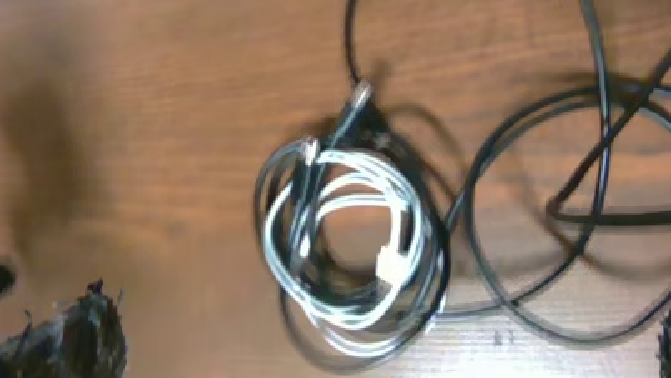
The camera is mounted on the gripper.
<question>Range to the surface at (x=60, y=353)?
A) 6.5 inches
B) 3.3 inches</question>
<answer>B)</answer>
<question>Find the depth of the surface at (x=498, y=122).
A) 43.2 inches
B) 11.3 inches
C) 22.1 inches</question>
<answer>B)</answer>
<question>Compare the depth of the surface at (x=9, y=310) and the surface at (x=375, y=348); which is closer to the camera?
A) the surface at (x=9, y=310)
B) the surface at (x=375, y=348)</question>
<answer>B)</answer>
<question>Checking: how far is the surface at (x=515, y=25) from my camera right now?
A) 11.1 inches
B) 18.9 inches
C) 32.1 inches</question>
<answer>A)</answer>
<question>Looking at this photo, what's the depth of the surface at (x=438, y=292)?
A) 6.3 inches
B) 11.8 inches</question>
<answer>B)</answer>
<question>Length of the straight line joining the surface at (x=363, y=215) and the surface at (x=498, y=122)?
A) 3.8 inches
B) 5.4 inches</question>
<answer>A)</answer>
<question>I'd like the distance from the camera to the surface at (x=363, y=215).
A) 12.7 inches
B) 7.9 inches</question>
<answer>A)</answer>
